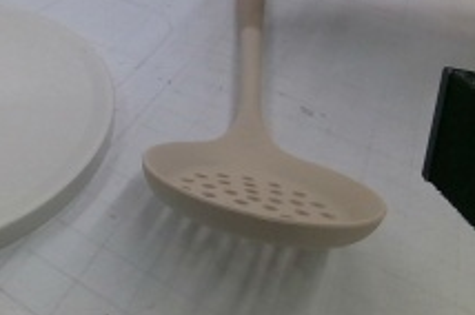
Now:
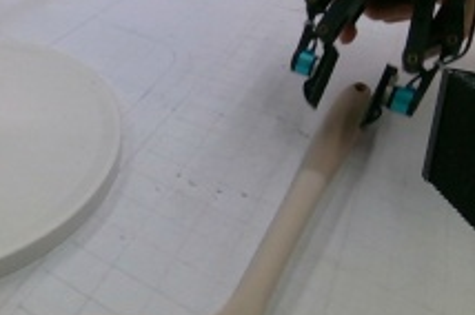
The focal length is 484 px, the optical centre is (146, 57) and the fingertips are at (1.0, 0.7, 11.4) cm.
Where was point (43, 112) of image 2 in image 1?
[29, 81]
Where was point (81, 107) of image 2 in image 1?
[70, 77]
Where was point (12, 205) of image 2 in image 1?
out of view
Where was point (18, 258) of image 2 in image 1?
out of view
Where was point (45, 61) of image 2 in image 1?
[33, 27]
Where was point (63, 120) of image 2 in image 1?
[51, 91]
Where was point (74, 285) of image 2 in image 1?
[60, 267]
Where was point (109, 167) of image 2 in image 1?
[100, 142]
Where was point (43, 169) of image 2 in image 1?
[28, 142]
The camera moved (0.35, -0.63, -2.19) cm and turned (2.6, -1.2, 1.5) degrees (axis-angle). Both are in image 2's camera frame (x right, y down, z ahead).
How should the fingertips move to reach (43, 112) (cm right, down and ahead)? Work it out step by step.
Match in image 1: (29, 81)
Lens distortion: small
Without the rotation = (29, 81) rotated by (-2.6, 1.2, -1.5) degrees = (40, 106)
Disparity in y = 106 - 112 = -6 px, too small to triangulate
Depth by eye ≈ 31.1 cm
Right of the camera = (x - centre x) × depth / focal length = (43 - 146) × 31.1 / 484 = -6.6 cm
Down from the camera = (y - centre y) × depth / focal length = (112 - 57) × 31.1 / 484 = 3.5 cm
Offset = (right, down, depth) - fingertips = (-6.6, 3.5, 31.1) - (1.0, 0.7, 11.4) = (-7.6, 2.8, 19.7) cm
Would the fingertips close on that exact spot? no
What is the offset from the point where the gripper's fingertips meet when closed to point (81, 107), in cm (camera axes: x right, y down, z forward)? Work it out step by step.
Match in image 1: (70, 77)
Lens distortion: small
Without the rotation = (70, 77) rotated by (-2.6, 1.2, -1.5) degrees = (81, 101)
Disparity in y = 101 - 107 = -6 px, too small to triangulate
Depth by eye ≈ 31.8 cm
Right of the camera = (x - centre x) × depth / focal length = (81 - 146) × 31.8 / 484 = -4.3 cm
Down from the camera = (y - centre y) × depth / focal length = (107 - 57) × 31.8 / 484 = 3.3 cm
Offset = (right, down, depth) - fingertips = (-4.3, 3.3, 31.8) - (1.0, 0.7, 11.4) = (-5.3, 2.6, 20.4) cm
Would the fingertips close on that exact spot? no
